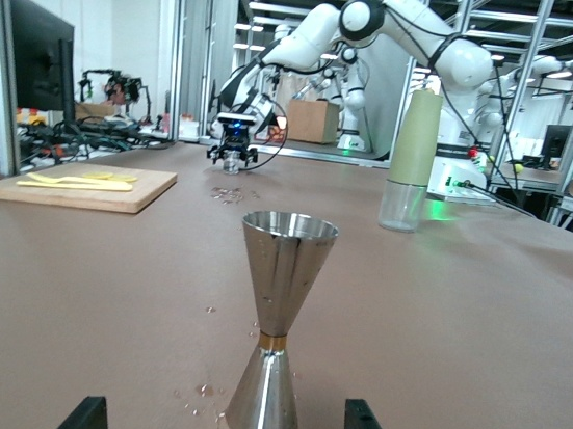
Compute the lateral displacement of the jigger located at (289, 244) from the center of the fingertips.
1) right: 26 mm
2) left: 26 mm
1
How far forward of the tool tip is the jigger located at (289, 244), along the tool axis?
16 mm.
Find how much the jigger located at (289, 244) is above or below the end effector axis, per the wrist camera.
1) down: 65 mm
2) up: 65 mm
2
